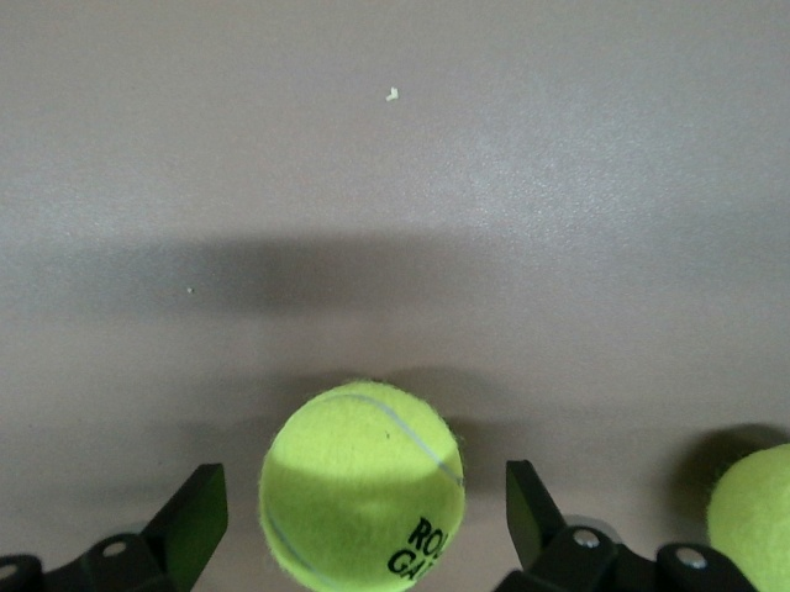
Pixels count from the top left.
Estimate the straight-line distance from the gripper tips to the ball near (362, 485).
~3.2 cm
